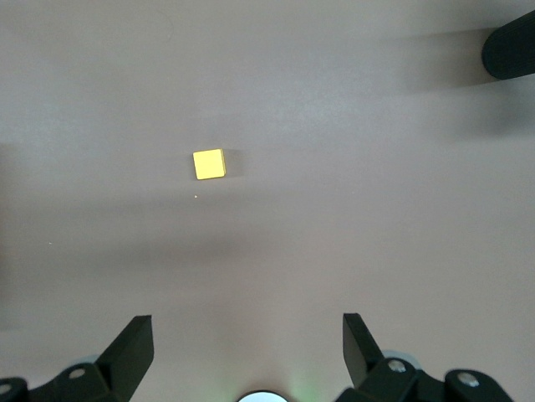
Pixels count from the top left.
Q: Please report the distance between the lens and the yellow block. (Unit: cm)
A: 58.1
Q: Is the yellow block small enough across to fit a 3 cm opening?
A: No.
